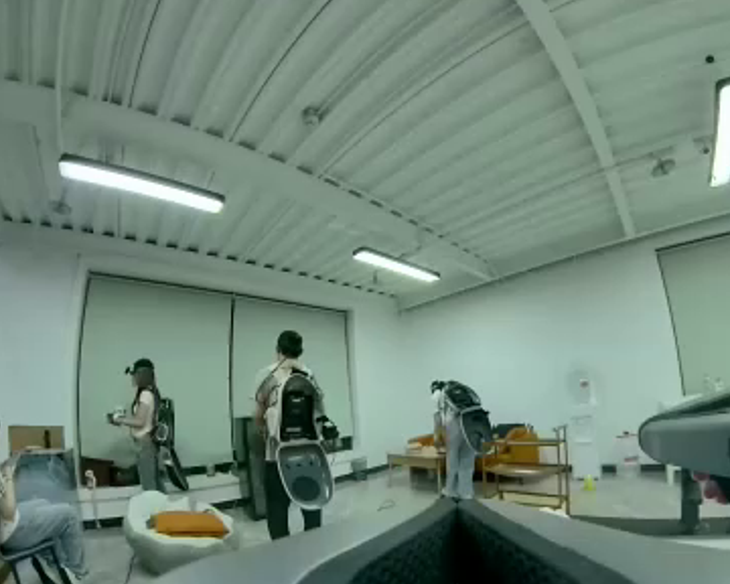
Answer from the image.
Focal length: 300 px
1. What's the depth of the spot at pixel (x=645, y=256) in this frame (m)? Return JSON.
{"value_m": 2.650}
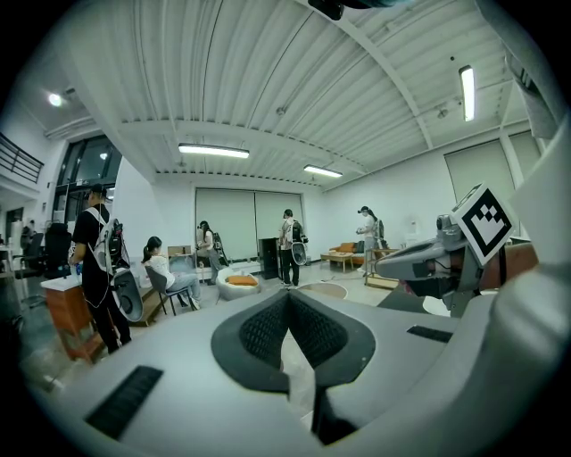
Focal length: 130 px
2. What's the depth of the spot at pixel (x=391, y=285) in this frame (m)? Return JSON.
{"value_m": 1.910}
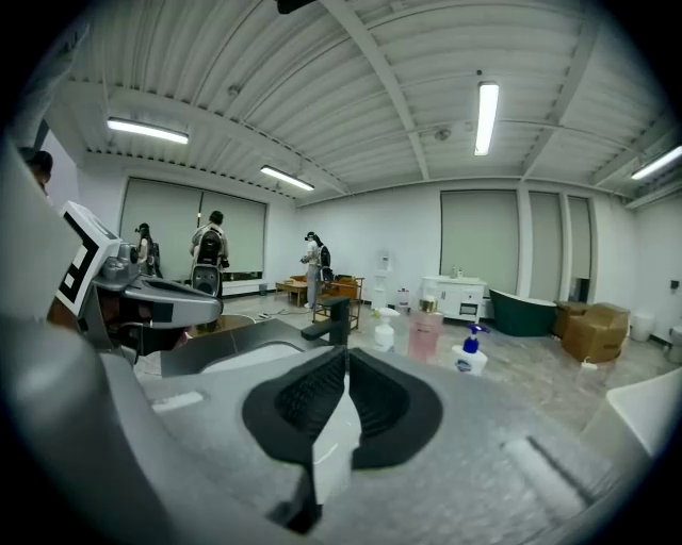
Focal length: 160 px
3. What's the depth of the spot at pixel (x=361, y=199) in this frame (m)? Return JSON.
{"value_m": 3.810}
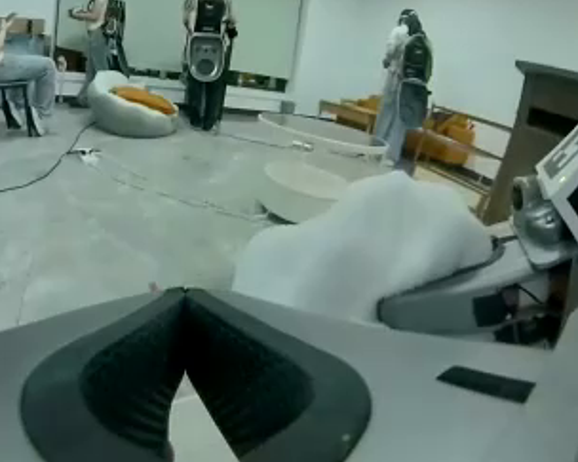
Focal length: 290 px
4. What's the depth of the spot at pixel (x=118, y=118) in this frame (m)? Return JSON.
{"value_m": 1.800}
